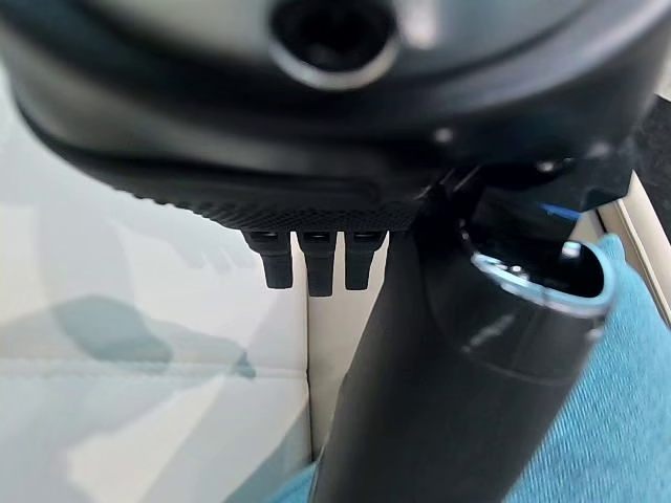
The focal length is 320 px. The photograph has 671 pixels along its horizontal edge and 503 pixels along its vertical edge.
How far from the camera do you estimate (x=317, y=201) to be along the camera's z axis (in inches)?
2.64

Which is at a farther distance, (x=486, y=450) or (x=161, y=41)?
(x=486, y=450)

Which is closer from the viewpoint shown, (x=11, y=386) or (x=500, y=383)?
(x=500, y=383)

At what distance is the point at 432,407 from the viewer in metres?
0.074

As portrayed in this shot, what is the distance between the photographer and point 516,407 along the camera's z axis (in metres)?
0.069

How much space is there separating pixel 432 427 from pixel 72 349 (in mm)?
168

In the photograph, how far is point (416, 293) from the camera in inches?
2.80

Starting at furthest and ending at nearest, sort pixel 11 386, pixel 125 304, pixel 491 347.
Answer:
pixel 125 304, pixel 11 386, pixel 491 347

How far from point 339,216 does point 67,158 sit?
5.5 cm

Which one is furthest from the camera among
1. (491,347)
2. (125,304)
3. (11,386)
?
(125,304)

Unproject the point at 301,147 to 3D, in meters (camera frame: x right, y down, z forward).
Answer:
(-0.009, -0.020, 0.055)

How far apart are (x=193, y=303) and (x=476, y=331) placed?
19.3 cm

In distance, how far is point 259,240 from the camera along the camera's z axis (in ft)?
0.364

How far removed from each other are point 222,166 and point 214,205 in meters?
0.015

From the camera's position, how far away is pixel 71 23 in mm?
42

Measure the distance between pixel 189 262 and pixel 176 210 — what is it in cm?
3.5

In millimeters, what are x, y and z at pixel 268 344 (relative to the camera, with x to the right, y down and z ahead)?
(-67, 65, 259)

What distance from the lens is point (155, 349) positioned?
183mm

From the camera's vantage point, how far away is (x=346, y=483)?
0.301 ft

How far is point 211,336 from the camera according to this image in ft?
0.704

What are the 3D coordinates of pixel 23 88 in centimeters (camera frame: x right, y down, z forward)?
(-5.3, -2.8, 5.0)

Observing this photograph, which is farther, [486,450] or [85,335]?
[85,335]

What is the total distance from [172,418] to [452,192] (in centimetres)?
20.0
